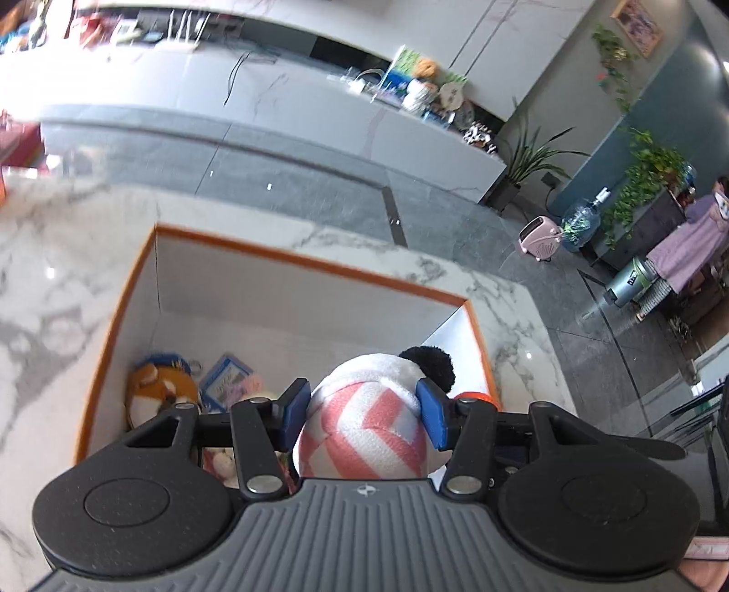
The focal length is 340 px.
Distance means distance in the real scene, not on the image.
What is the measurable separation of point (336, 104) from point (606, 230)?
223.9 cm

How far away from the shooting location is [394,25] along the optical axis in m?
1.223

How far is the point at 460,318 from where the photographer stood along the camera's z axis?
0.309 m

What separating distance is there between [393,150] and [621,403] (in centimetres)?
178.8

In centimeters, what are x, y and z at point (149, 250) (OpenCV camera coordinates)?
(-15.5, -3.9, 20.7)

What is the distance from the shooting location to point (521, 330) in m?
0.541

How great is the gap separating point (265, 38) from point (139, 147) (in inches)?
33.55

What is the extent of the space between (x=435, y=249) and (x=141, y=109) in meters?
1.509

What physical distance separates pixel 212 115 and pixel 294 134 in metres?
0.403

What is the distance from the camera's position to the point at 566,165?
6.288ft

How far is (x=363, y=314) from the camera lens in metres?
0.318

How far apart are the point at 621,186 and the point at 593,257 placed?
0.646 m

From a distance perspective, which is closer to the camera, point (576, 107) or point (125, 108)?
point (125, 108)

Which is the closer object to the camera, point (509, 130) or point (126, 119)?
point (126, 119)

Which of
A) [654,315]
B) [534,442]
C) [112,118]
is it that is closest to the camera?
[534,442]

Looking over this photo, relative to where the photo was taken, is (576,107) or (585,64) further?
(576,107)

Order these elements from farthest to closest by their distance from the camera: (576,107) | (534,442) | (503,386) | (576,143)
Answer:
(576,143) > (576,107) > (503,386) > (534,442)

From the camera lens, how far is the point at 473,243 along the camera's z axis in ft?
5.102

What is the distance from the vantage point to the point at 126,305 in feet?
0.568

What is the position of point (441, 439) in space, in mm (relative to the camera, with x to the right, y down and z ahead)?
(23, 42, 100)

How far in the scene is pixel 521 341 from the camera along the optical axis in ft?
1.714

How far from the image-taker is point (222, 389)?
26.6 cm

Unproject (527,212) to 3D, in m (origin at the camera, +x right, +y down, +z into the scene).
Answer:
(1.155, -0.658, 2.202)
